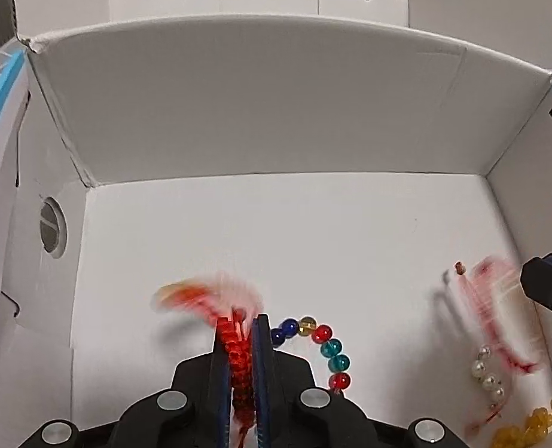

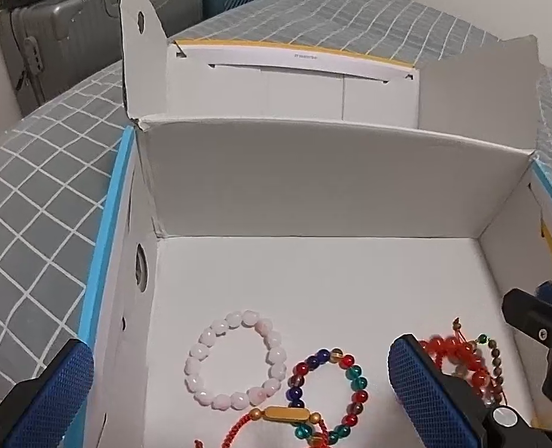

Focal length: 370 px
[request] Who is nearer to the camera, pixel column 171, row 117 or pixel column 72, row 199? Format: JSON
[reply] {"value": "pixel column 171, row 117"}
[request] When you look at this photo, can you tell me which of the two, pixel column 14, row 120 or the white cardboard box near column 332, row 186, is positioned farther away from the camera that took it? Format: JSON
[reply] {"value": "pixel column 14, row 120"}
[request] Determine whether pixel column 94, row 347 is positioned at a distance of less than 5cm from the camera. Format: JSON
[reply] {"value": false}
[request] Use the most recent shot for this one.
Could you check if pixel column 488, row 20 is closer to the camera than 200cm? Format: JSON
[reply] {"value": true}
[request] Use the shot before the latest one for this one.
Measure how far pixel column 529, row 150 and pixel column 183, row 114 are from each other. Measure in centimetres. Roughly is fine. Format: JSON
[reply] {"value_cm": 25}
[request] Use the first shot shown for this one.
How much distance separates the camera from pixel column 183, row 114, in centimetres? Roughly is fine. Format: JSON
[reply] {"value_cm": 19}
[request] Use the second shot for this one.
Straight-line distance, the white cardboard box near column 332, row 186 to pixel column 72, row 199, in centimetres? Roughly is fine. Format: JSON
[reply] {"value_cm": 24}
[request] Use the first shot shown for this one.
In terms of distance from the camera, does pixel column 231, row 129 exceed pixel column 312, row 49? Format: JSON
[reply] {"value": true}
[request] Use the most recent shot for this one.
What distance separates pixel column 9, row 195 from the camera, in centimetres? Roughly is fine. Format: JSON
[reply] {"value_cm": 31}
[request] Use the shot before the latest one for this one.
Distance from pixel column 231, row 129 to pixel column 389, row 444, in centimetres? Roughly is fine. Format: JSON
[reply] {"value_cm": 18}
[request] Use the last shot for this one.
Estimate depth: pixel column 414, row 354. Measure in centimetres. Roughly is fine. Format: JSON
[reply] {"value_cm": 10}
